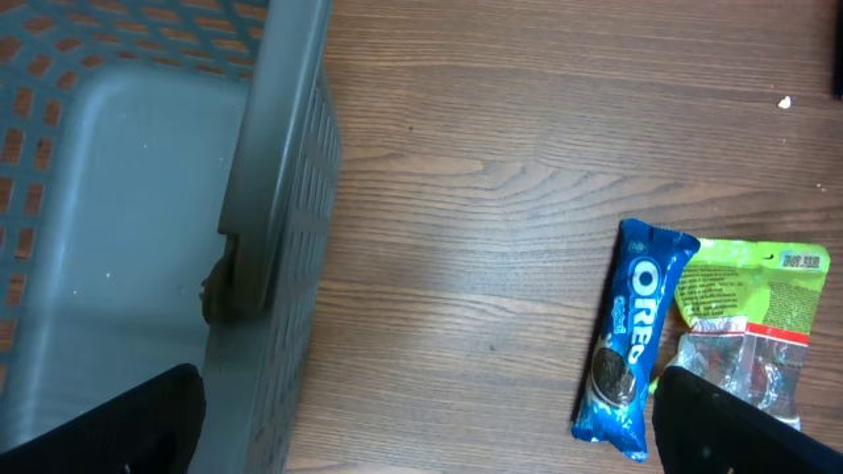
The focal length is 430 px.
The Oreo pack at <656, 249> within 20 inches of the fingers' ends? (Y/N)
Y.
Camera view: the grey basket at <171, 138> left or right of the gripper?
left
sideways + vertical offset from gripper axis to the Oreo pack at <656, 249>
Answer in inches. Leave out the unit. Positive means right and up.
[7.9, -3.8]
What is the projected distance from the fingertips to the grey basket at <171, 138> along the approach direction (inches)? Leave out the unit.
12.3
